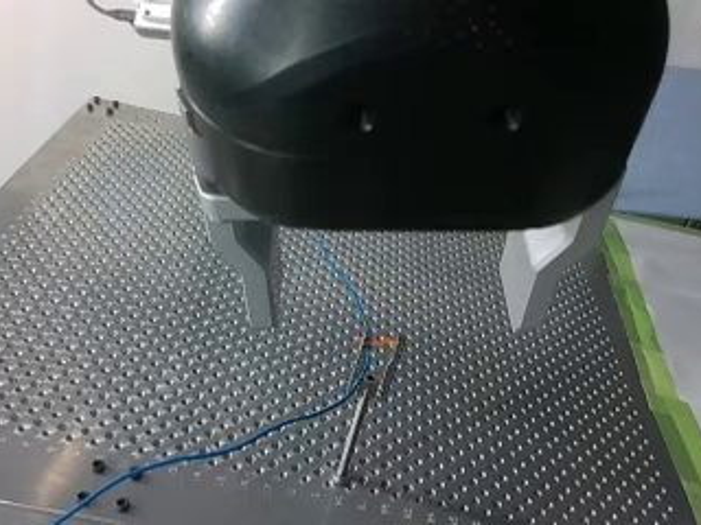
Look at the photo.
From the spot at x=419, y=265 to the slim metal post located at x=355, y=418 it is 36.8 cm.
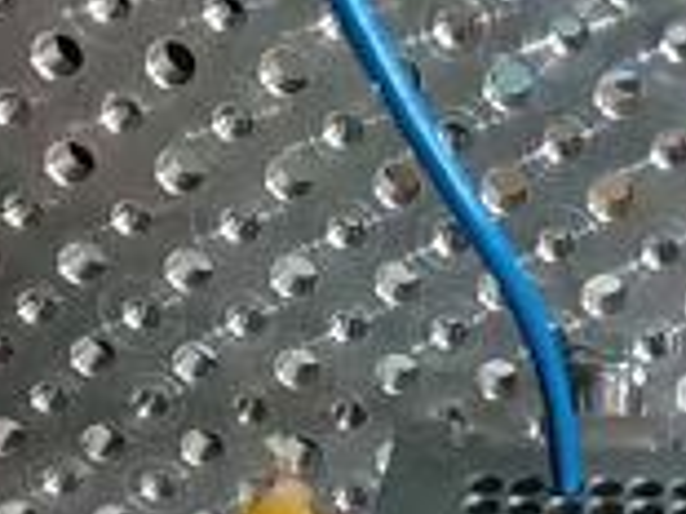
From the spot at x=183, y=316 to the spot at x=630, y=396 it is 9.0 cm.
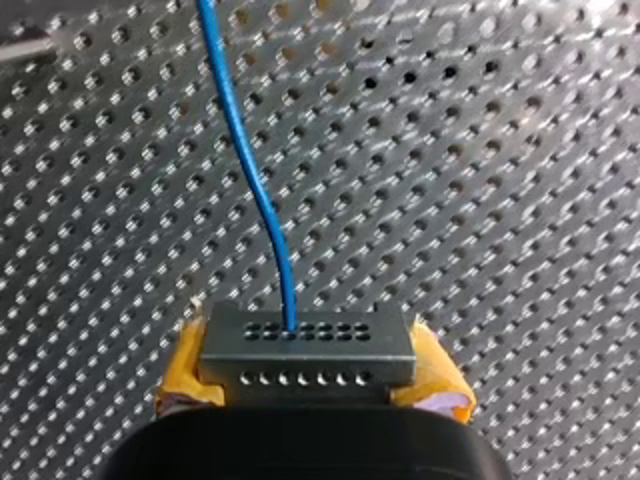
From the spot at x=281, y=51 to the spot at x=449, y=97 it is 8.8 cm.
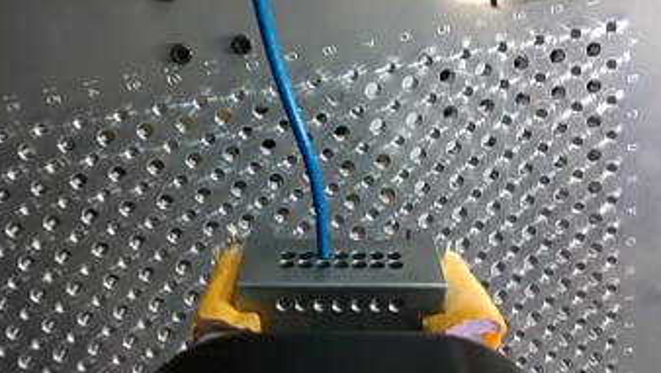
From the spot at x=566, y=370 to the spot at x=440, y=40 it is 23.2 cm.
